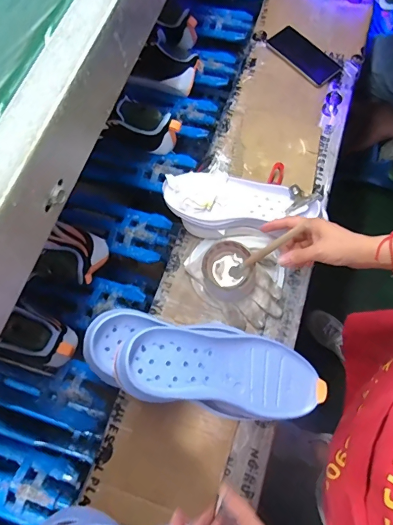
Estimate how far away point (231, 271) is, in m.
0.583
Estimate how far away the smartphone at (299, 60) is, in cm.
81.5
